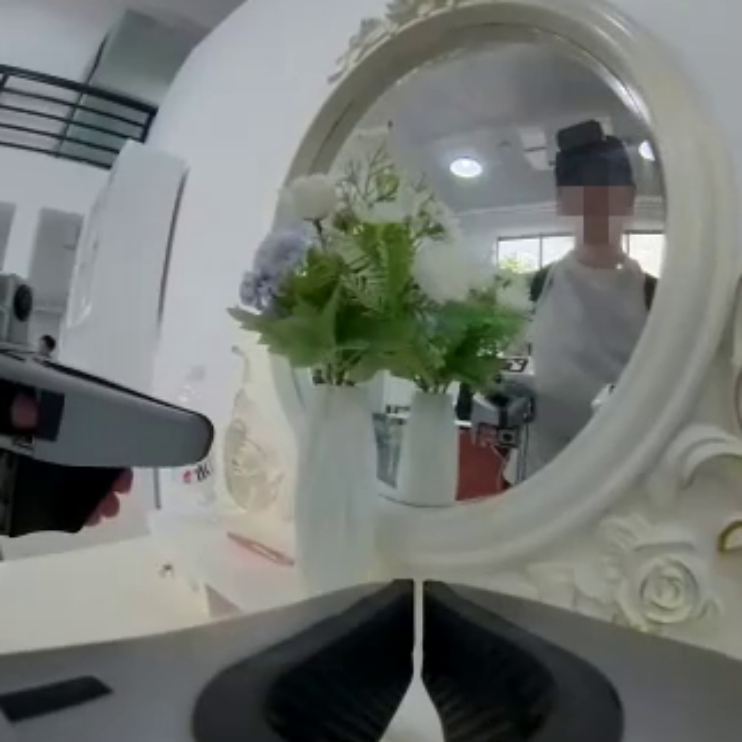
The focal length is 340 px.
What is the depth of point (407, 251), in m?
0.212
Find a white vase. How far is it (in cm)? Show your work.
Pixel: (331, 474)
Edges: (297, 489), (375, 489)
Apparent span = 375 - 297 = 78 px
Physical span ≈ 6.4 cm
Distance = focal length * physical span / apparent span = 340 * 6.4 / 78 = 27.9 cm
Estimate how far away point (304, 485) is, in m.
0.269
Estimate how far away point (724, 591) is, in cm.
17.3
